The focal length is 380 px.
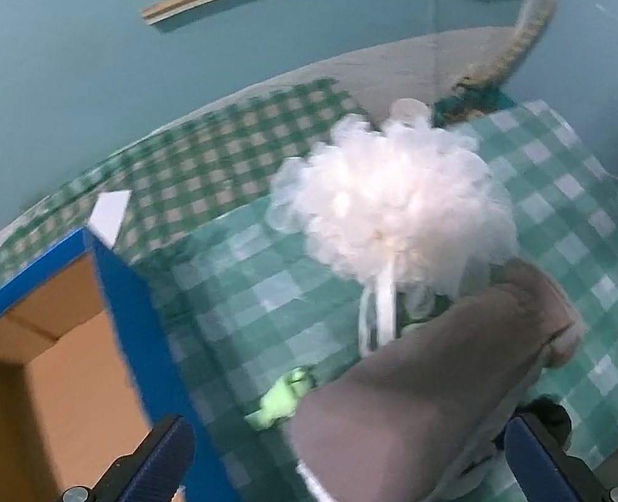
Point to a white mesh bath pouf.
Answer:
(394, 198)

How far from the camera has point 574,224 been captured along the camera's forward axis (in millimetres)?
349

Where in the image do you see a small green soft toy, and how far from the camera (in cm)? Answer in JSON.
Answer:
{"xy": [286, 396], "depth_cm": 26.9}

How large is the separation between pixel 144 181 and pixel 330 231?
29.03 inches

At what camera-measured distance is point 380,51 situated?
98.2cm

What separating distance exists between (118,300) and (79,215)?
0.770 m

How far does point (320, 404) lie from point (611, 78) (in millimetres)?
1224

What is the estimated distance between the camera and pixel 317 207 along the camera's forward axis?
0.932 ft

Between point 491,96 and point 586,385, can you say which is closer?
point 586,385

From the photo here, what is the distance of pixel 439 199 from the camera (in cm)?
25.2

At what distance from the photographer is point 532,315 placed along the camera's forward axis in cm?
21.9

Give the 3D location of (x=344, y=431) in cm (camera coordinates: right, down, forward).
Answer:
(2.0, 10.8, 21.0)

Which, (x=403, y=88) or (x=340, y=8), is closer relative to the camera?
(x=340, y=8)

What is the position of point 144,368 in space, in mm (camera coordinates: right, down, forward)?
(-118, 79, 242)

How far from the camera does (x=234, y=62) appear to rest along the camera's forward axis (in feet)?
2.755

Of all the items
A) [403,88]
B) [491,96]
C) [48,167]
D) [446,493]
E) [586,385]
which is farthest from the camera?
[491,96]

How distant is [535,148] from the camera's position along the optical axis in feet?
1.321

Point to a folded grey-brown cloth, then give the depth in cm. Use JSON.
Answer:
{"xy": [413, 409], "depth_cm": 20.7}

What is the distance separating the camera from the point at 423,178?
0.840 ft
